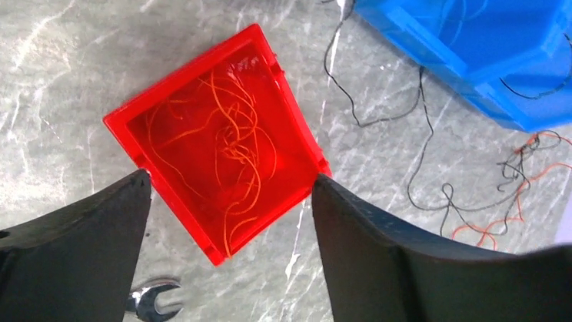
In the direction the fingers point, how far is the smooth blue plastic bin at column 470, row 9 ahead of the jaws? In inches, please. Something like 10.5 in.
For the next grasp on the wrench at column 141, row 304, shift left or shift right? The answer is left.
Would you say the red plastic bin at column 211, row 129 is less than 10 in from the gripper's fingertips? Yes
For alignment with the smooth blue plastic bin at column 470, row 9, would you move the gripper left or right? It's right for the smooth blue plastic bin at column 470, row 9.
